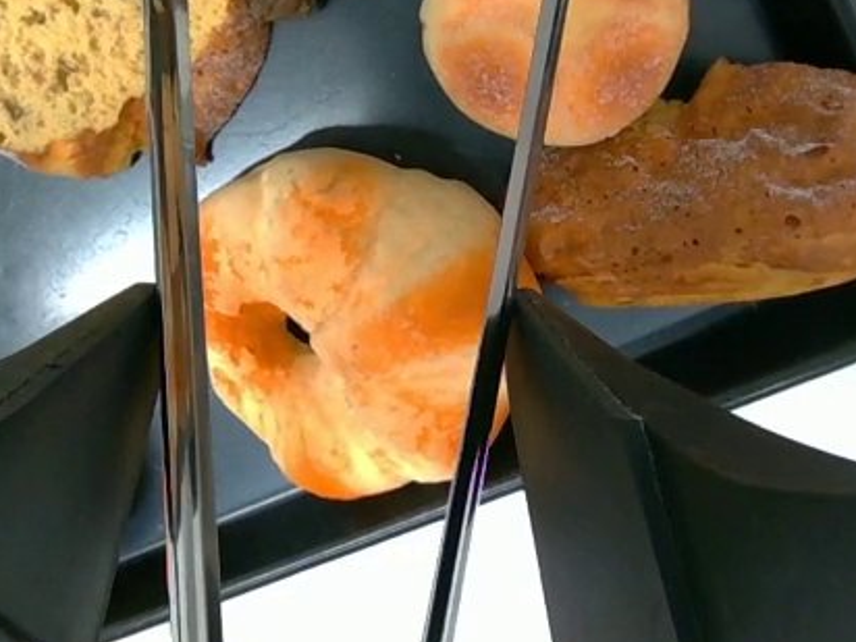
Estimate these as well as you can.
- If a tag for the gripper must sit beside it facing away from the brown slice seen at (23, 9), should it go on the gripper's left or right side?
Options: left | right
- right
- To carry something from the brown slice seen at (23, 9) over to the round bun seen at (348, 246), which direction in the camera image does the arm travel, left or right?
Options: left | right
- right
